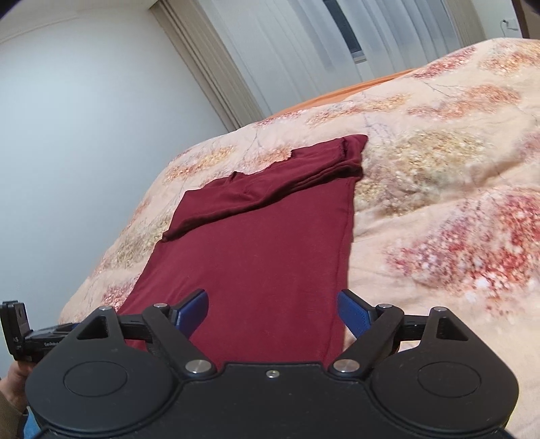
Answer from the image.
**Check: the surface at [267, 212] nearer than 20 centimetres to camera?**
Nope

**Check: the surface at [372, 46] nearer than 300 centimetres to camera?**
Yep

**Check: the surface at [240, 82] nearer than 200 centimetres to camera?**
Nope

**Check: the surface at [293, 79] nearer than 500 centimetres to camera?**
Yep

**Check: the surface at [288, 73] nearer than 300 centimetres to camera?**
Yep

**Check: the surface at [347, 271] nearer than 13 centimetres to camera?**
Nope

